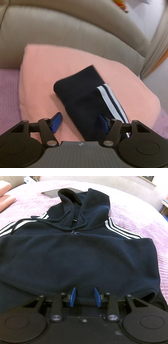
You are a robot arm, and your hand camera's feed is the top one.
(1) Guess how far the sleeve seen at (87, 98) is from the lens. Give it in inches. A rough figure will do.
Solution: about 6 inches
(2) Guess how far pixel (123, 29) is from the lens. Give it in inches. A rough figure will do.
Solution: about 28 inches
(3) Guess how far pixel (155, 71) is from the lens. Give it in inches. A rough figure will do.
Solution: about 57 inches
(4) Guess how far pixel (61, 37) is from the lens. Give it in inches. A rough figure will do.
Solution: about 19 inches
